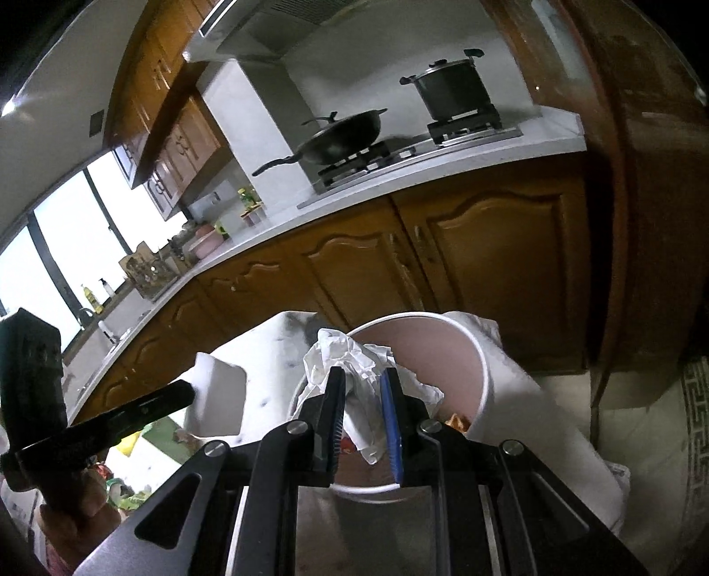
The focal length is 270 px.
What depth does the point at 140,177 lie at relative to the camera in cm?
142.6

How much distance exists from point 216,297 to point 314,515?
150.9 centimetres

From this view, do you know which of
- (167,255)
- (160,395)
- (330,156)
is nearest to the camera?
(160,395)

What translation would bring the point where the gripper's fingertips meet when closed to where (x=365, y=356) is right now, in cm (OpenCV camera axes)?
(0.2, -0.9, 1.0)

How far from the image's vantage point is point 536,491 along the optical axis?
0.048 meters

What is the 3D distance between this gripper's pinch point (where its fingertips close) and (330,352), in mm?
25

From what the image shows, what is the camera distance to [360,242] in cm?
75.2

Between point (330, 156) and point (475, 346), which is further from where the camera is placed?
point (330, 156)

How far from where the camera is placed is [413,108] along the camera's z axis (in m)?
0.882

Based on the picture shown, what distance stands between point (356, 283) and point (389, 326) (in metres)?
0.562

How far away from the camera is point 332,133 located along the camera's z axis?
0.755m

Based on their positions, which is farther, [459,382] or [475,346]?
[459,382]

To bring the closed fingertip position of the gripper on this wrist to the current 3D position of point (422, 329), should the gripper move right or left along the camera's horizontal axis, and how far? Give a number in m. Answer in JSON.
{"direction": "right", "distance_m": 0.070}

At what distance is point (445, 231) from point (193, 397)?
2.015ft

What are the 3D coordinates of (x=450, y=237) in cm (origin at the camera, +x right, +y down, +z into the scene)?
(22.0, -16.2, 62.1)

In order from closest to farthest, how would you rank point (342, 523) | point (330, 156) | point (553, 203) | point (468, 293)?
point (342, 523) < point (553, 203) < point (468, 293) < point (330, 156)

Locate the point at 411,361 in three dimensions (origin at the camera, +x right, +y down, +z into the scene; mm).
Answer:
(66, 74, 341)

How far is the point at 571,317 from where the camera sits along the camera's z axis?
22.97 inches

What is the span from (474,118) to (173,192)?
1854mm

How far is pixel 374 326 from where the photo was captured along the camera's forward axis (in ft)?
1.065

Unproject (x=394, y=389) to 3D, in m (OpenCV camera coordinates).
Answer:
(0.014, 0.033, 0.104)

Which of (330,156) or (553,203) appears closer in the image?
(553,203)

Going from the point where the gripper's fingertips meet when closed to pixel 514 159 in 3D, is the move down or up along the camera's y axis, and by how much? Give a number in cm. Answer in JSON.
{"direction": "up", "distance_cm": 31.4}

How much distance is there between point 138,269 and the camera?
55.28 inches

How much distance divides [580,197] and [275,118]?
109.4cm

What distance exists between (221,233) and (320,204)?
4.985ft

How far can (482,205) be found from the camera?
528 mm
